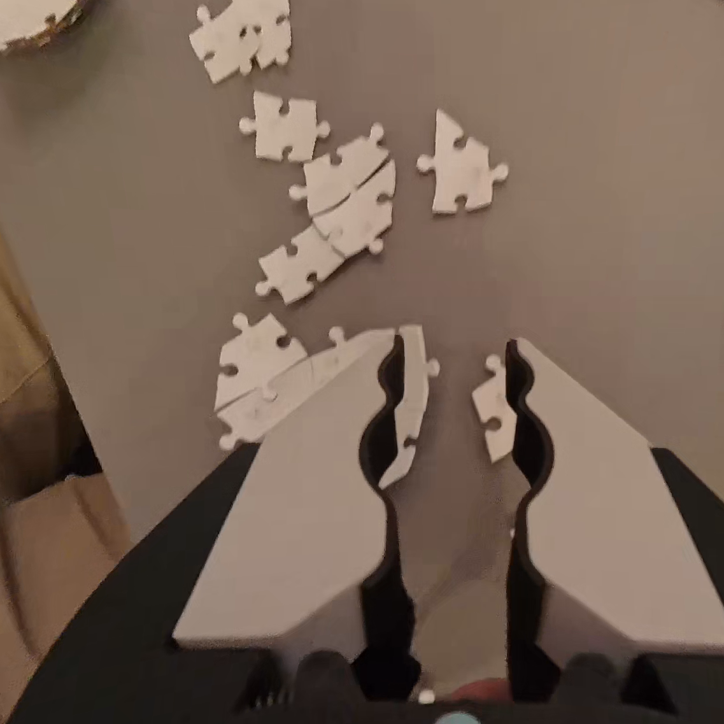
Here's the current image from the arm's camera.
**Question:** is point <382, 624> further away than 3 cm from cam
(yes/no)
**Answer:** yes

